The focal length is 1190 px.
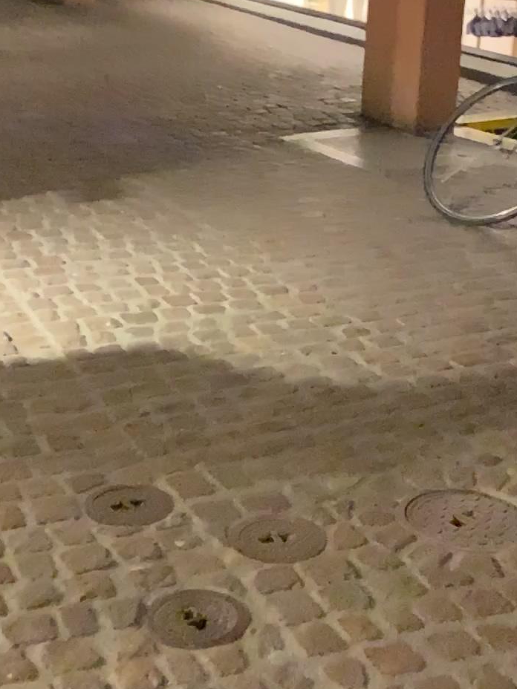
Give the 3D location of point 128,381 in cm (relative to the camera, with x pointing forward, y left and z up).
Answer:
(327, 36, -10)

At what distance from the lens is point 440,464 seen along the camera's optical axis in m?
2.88

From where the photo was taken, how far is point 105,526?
2538 mm

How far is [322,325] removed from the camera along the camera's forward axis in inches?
146

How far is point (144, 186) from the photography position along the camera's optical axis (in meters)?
5.00

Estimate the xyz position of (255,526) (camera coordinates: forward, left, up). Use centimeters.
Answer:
(257, 1, -40)

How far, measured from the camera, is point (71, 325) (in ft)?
11.9

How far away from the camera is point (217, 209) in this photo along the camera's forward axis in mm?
4777

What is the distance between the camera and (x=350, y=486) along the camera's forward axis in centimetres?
275

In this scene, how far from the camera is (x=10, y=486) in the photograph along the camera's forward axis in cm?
267

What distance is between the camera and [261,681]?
206 cm
